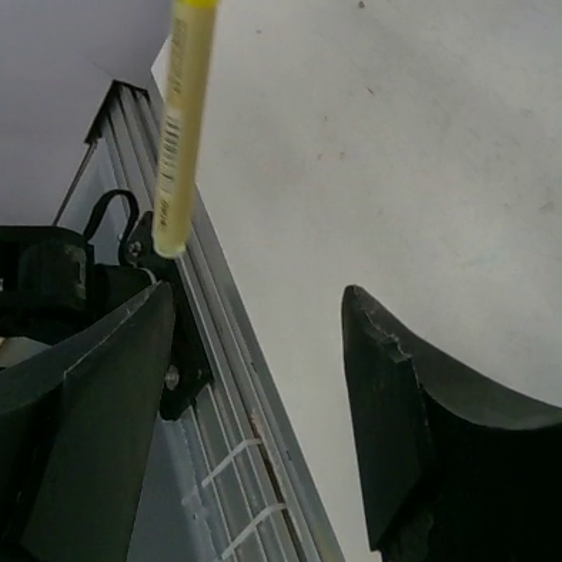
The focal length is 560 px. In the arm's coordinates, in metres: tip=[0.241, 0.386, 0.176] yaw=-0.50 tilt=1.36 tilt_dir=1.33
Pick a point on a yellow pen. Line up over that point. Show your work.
Yellow pen: pixel (191, 20)
Going straight down, the gripper lands at: (535, 355)
Offset right in the image ≈ 0.016 m, ignoring height (the point only appears left of the landing spot because of the viewpoint)
Offset up in the image ≈ 0.061 m
Image right, in the arm's axes = (cos(yaw), sin(yaw)) = (cos(-0.50), sin(-0.50)) = (0.878, -0.479)
Image up, in the arm's axes = (-sin(yaw), cos(yaw)) = (0.479, 0.878)
Move = offset right × image right + offset up × image up = 0.016 × (0.878, -0.479) + 0.061 × (0.479, 0.878) = (0.043, 0.046) m
Target = tip + move = (0.241, 0.386) + (0.043, 0.046) = (0.284, 0.432) m
Distance to move = √(0.043² + 0.046²) = 0.063 m
Lined up to begin with (within 0.02 m)? 0.063 ≥ 0.02, so no
